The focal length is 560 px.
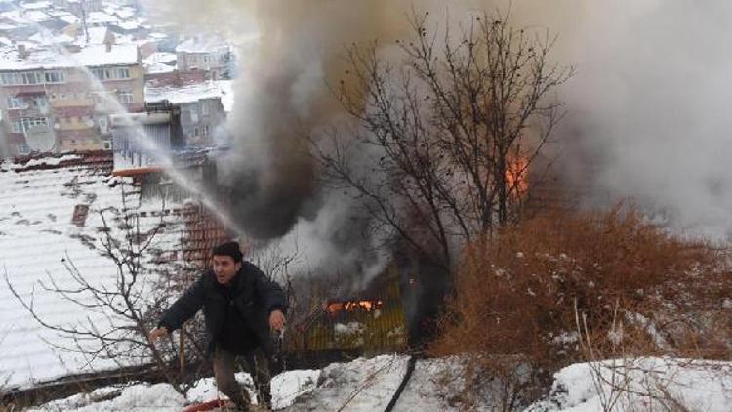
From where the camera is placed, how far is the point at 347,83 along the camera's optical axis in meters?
12.9

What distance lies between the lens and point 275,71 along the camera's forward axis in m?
14.4

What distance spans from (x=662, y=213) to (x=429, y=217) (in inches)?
185

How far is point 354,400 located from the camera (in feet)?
15.6

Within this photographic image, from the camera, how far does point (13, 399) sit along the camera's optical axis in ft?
21.0

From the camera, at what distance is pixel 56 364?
7.30m

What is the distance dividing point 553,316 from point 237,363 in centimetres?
306

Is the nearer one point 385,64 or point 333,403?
point 333,403

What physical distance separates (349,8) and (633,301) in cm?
937

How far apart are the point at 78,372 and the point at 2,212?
15.2 ft

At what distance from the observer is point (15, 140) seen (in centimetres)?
3534

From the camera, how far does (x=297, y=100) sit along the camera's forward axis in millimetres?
13906

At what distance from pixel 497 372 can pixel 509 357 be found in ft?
0.61

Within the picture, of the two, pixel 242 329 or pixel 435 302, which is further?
pixel 435 302

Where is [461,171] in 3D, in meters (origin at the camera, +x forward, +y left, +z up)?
(10.99, -1.87, 0.68)

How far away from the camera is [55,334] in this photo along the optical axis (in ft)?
25.6

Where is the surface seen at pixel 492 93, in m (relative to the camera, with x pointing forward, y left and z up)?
(9.18, -2.07, 1.85)

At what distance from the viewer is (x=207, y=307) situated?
3658mm

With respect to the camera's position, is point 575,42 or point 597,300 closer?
point 597,300

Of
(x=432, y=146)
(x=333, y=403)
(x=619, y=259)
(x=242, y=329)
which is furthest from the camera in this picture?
(x=432, y=146)

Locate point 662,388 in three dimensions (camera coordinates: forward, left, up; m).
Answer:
(2.74, -1.45, -0.89)

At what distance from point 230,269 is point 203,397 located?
2.06 metres

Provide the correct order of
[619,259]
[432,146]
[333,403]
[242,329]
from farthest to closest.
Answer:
[432,146]
[619,259]
[333,403]
[242,329]
